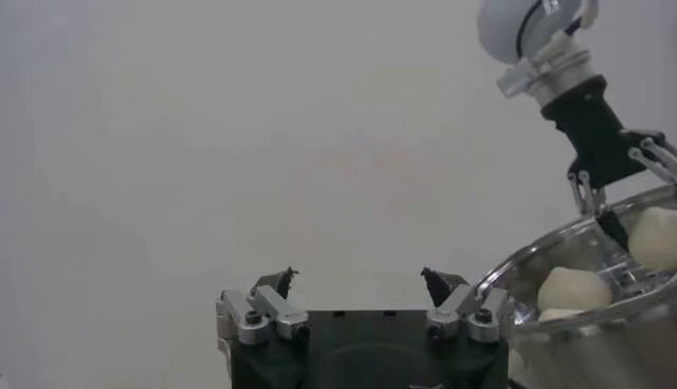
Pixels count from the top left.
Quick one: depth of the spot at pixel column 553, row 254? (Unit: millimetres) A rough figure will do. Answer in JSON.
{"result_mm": 440}

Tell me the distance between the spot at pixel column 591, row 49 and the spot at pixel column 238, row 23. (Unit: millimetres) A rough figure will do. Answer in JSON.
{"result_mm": 787}

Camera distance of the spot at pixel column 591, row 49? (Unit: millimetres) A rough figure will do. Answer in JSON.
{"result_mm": 782}

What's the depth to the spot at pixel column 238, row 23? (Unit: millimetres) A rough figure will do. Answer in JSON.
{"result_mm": 725}

